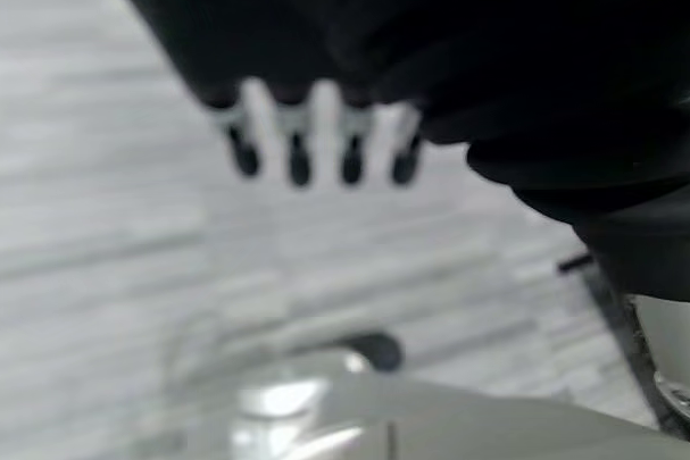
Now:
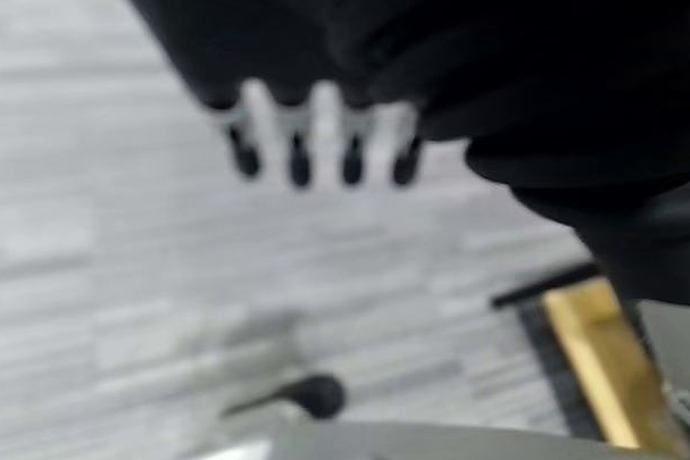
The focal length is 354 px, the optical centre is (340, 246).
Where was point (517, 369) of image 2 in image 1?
[585, 325]
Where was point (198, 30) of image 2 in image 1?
on the gripper
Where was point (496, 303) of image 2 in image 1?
[562, 268]
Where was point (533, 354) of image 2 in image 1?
[598, 312]
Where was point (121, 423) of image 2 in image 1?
[249, 375]
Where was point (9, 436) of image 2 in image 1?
[155, 390]
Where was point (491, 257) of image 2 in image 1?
[551, 225]
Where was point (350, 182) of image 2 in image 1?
on the gripper
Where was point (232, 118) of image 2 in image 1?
on the gripper
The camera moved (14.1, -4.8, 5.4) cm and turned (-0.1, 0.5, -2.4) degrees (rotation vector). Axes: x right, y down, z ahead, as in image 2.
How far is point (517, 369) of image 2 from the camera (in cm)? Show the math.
Same point in image 1: (585, 325)
Lens distortion: small
With the camera's turn undone = (585, 325) rotated by (0.1, -0.5, 2.4) degrees = (577, 334)
Shift in x = 577 - 517 = 60 px
Pixels from centre = 577 - 340 = 237 px
Depth = (focal length * move right - pixels from centre * move ahead) / shift = (354 * 14.1 - 237 * 5.4) / 60 = (4991.4 - 1279.8) / 60 = 3711.6 / 60 = 61.9 cm
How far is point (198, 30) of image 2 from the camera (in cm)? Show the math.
Same point in image 1: it moves with the camera, so can't triangulate
Estimated depth ≈ 8.6 cm
